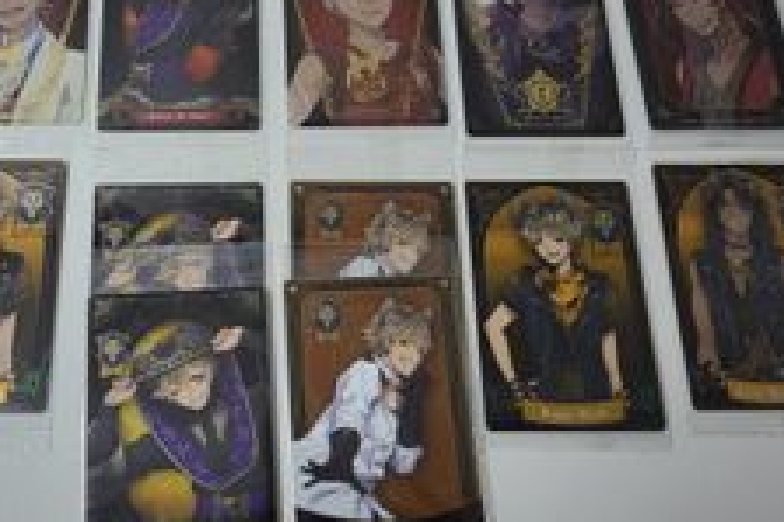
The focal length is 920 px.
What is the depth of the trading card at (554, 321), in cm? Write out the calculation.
Edges: (565, 181), (565, 430)
True size ≈ 8.6 cm
Apparent size = 430 - 181 = 249 px
Depth = focal length · true size / apparent size = 920 · 8.6 / 249 = 31.8 cm
